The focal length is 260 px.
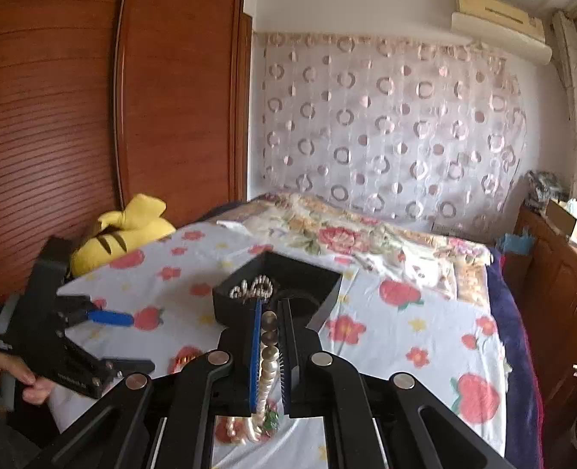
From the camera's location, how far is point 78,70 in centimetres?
54.1

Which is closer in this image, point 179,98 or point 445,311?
point 445,311

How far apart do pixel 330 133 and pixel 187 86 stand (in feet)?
4.418

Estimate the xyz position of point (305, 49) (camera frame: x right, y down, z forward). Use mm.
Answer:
(175, -1581, 1850)

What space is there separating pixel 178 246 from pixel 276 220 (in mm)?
804

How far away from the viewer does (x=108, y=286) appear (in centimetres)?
36.6

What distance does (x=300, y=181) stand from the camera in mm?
2338

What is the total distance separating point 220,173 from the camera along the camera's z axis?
138.0cm

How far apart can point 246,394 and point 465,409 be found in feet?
0.980

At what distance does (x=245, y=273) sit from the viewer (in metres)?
0.366

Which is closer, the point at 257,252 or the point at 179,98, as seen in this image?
the point at 257,252

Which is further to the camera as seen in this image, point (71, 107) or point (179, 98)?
point (179, 98)

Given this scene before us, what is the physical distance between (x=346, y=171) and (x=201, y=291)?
1944 millimetres

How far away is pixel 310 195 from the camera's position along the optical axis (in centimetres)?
234.4

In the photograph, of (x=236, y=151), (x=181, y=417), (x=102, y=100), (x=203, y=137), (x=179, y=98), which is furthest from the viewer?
(x=236, y=151)

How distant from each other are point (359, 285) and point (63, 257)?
16.29 inches

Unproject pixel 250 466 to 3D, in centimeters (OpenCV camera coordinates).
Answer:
(-2.8, 20.0, 16.1)

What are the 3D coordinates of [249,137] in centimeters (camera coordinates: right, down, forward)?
(-36.6, -93.2, 238.6)

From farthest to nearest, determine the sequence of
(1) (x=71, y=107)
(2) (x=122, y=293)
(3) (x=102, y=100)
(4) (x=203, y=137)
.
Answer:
(4) (x=203, y=137), (3) (x=102, y=100), (1) (x=71, y=107), (2) (x=122, y=293)

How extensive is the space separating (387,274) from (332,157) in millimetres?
1454

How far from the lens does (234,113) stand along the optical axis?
132.7 cm

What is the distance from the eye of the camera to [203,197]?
1.306 meters

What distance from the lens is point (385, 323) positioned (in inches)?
13.59
